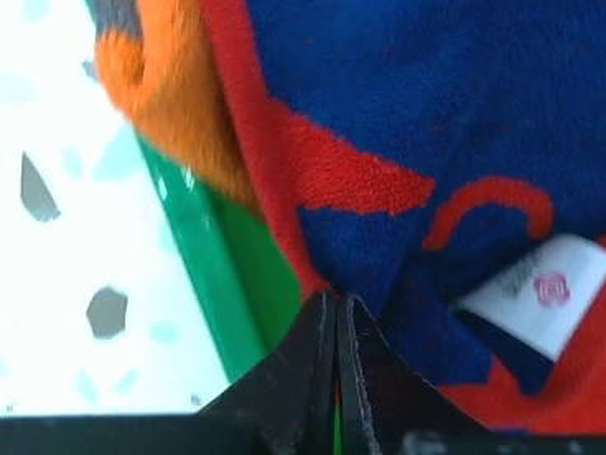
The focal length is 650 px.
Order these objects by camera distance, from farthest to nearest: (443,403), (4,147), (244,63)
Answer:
(4,147) → (244,63) → (443,403)

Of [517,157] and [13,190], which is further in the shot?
[13,190]

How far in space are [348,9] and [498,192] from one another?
64mm

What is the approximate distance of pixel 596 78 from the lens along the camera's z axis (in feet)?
0.450

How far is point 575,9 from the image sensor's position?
0.126 m

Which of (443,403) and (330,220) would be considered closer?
(443,403)

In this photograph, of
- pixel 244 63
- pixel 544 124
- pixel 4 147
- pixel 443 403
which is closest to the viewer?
pixel 443 403

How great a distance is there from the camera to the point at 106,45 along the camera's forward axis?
0.130 m

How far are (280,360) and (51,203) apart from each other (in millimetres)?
144

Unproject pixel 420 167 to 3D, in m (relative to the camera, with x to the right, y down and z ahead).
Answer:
(0.025, -0.013, 0.135)

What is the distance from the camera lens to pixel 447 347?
153 mm

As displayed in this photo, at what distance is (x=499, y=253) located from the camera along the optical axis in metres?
0.171

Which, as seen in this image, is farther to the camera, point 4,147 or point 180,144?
point 4,147

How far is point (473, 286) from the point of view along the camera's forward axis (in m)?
0.174

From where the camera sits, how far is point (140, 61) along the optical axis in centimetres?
12.8

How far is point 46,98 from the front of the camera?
21.3cm

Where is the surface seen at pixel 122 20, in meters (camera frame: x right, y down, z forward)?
(-0.035, -0.040, 0.129)

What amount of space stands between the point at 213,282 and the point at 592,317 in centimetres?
9.7

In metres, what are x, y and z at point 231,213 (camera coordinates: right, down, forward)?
(-0.017, -0.003, 0.154)

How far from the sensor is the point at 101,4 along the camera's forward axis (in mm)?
132

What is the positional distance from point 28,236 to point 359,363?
15.7 centimetres

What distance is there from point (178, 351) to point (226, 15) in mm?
132
